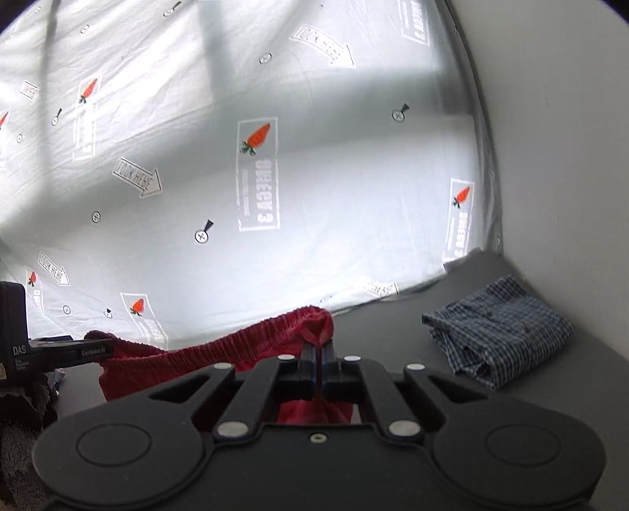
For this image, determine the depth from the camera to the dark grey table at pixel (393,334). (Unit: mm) Estimated at 603 millimeters.
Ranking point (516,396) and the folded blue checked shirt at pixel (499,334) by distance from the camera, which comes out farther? The folded blue checked shirt at pixel (499,334) is deeper.
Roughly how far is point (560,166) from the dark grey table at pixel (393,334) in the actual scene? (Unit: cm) They're about 50.1 centimeters apart.
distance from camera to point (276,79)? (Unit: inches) Roughly 19.0 inches from the viewpoint.
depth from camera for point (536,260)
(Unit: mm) 544 millimeters.
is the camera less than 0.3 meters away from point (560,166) no
